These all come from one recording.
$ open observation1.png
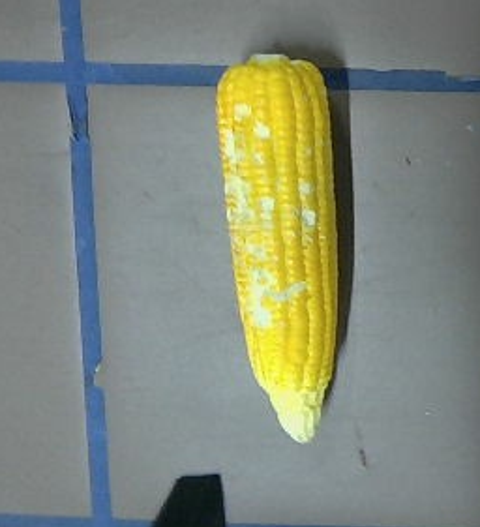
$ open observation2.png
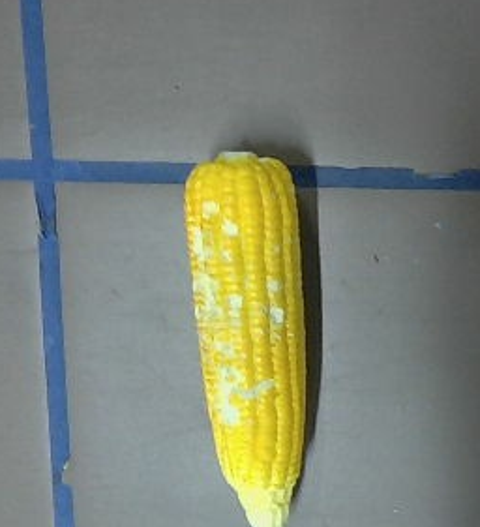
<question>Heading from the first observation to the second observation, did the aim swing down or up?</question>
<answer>up</answer>
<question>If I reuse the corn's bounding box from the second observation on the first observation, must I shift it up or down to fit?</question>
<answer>up</answer>
